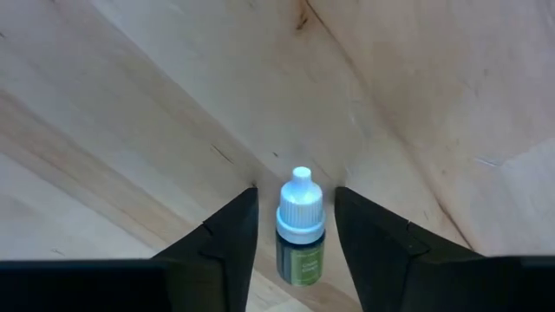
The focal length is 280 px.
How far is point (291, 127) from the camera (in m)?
0.09
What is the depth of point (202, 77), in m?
0.09
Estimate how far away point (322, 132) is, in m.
0.10
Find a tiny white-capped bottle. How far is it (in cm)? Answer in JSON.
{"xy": [299, 213], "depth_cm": 9.4}
